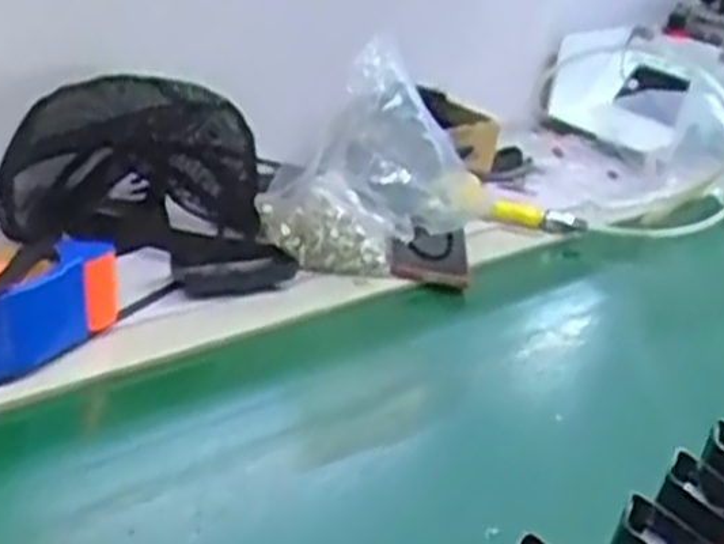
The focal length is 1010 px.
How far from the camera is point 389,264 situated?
952 mm

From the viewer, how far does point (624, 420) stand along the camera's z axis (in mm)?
1048

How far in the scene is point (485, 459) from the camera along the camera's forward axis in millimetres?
1087

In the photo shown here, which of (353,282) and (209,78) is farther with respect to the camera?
(209,78)

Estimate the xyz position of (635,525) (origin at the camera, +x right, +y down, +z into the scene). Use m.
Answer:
(0.171, 0.159, 0.637)

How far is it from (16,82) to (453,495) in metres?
0.940

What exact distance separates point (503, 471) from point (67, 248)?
555 millimetres

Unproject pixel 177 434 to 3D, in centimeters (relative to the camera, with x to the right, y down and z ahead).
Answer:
(-14.9, 13.1, 81.7)

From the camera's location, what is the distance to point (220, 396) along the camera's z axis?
2.765 feet

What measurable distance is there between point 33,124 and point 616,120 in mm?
910

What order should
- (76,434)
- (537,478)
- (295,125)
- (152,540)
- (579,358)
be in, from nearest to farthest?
(152,540)
(76,434)
(579,358)
(537,478)
(295,125)

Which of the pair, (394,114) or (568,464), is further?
(568,464)

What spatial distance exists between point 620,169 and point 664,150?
0.224 ft

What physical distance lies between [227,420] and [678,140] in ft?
2.716

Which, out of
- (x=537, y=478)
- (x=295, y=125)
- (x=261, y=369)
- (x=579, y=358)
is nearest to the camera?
(x=261, y=369)

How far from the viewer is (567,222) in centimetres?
117.8

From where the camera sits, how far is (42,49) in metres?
1.525

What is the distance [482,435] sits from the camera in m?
1.071

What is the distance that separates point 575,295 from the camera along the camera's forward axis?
959mm

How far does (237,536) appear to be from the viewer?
0.658 m

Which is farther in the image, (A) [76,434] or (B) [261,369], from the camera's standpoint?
(B) [261,369]

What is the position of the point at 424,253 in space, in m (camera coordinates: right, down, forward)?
(0.073, -0.021, 1.178)

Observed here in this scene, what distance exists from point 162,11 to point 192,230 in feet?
1.909
